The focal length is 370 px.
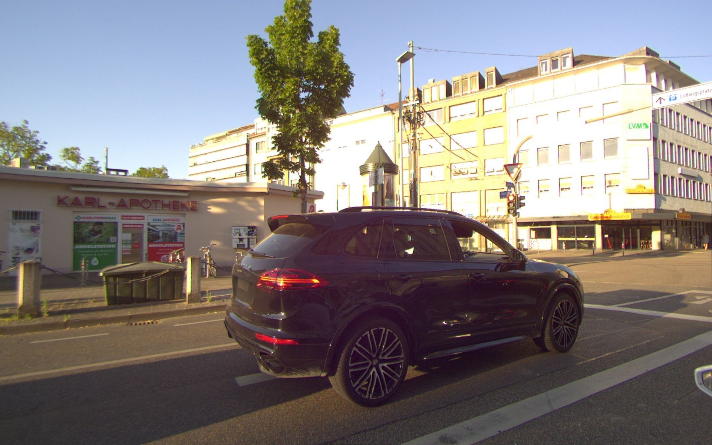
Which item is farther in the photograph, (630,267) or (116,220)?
(116,220)

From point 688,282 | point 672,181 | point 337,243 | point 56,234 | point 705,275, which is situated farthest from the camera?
point 672,181

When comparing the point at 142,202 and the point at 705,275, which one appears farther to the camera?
the point at 142,202

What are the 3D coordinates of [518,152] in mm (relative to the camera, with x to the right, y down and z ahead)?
(17196, -7556, 39376)

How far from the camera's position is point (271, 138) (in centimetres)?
1009

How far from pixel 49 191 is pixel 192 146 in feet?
193

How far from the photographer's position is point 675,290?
29.7 feet

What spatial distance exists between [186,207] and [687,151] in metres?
47.2

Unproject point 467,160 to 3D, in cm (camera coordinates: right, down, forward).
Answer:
(1187, -678, 3994)

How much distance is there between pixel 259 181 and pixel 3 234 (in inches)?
386

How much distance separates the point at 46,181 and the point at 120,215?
9.15 ft

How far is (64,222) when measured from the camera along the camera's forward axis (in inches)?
592

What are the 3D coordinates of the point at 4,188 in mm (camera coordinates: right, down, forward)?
(-13407, -1343, 13815)

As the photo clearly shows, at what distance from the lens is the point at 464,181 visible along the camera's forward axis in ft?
131

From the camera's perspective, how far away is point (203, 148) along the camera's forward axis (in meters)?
67.1

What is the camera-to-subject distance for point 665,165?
1344 inches

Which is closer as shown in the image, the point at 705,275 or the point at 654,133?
the point at 705,275

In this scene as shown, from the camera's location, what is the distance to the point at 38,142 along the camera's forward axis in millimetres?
28232

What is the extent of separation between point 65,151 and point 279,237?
41.8 meters

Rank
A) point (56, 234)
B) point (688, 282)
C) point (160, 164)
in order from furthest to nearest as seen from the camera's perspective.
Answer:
point (160, 164), point (56, 234), point (688, 282)

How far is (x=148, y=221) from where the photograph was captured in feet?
54.9

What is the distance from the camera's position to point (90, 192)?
15.6 m

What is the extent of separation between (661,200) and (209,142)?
212ft
